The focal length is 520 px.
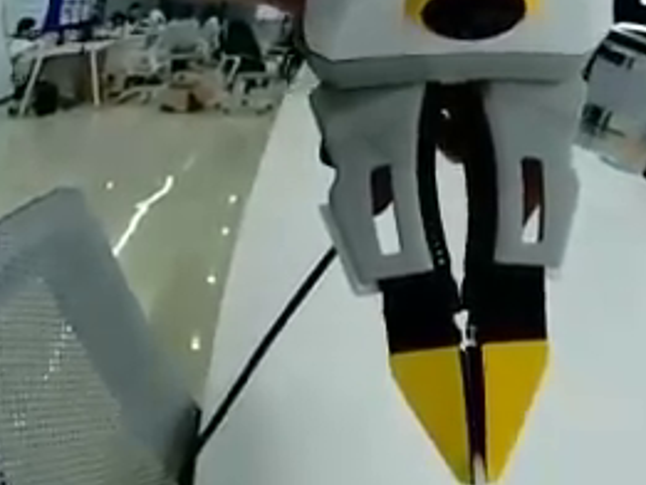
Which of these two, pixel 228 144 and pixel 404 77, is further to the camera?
pixel 228 144

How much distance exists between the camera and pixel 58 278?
0.839 ft

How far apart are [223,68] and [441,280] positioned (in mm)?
5264

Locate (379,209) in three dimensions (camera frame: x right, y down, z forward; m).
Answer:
(0.017, -0.010, 0.159)

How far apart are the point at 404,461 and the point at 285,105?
115.0 centimetres

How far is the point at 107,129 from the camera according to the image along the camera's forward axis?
431.7 centimetres

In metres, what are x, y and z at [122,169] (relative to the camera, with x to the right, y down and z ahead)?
(-1.375, -0.573, 3.393)

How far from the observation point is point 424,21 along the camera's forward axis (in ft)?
0.368

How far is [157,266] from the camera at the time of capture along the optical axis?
224.8 centimetres

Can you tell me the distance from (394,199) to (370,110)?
2.9cm

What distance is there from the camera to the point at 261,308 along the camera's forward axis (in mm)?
438

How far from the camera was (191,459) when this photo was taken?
300mm

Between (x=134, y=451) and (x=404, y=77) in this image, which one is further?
(x=134, y=451)

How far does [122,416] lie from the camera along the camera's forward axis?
10.82 inches

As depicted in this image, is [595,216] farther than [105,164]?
No

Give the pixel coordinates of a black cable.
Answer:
(253, 360)

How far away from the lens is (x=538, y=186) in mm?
149

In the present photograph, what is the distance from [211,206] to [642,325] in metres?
2.578
